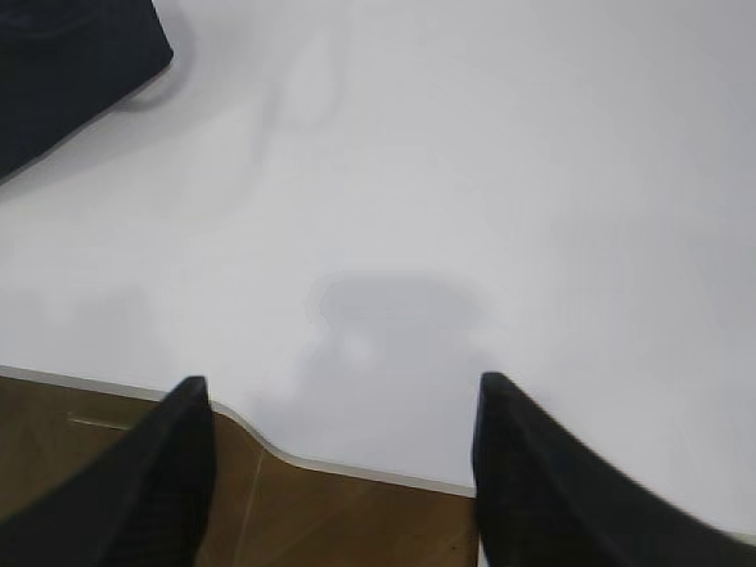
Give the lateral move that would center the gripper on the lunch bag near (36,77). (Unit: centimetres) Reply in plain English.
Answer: The side-to-side move that centers the gripper on the lunch bag near (36,77) is 19.0 cm left.
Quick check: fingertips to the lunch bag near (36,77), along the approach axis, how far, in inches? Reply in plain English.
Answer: Projected onto the approach axis, the distance from the fingertips to the lunch bag near (36,77) comes to 13.2 in.
